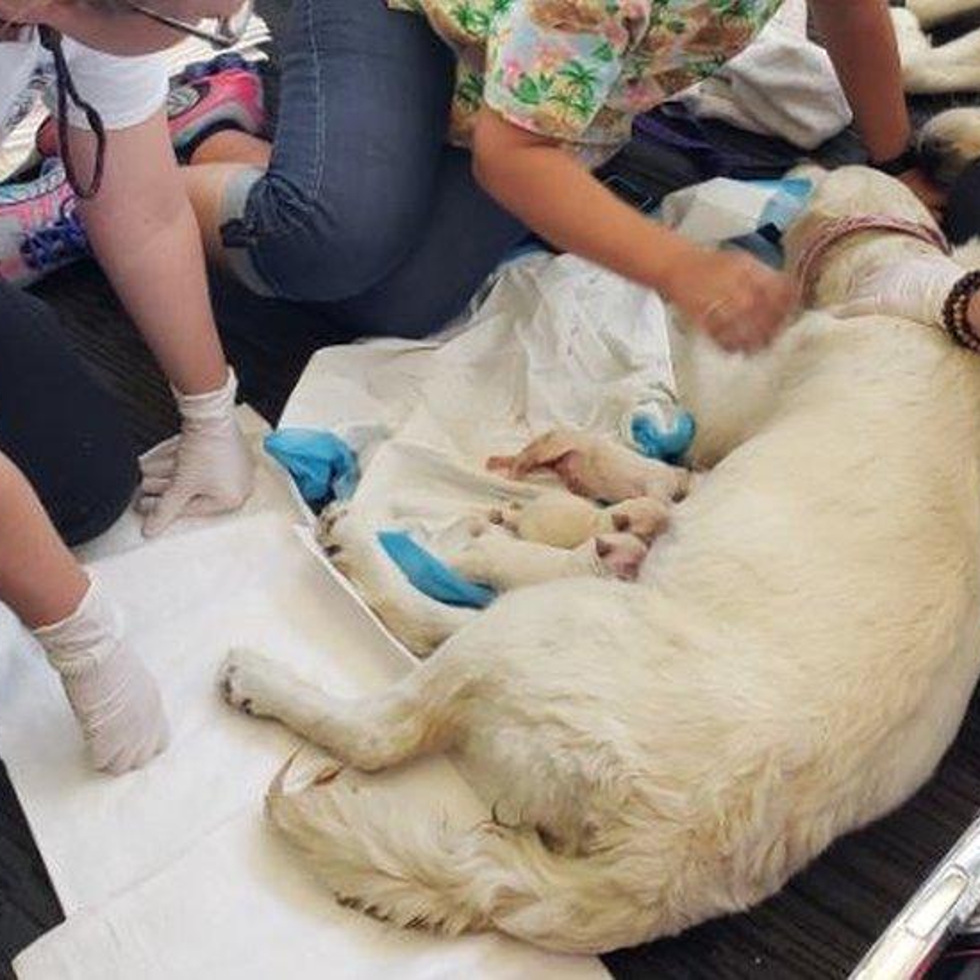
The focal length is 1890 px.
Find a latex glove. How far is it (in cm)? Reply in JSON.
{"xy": [106, 686], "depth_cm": 191.2}
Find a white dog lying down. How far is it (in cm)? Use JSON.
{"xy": [695, 647], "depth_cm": 186.4}
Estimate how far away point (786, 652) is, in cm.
185.5
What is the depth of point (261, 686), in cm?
204.8
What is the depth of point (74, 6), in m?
1.55
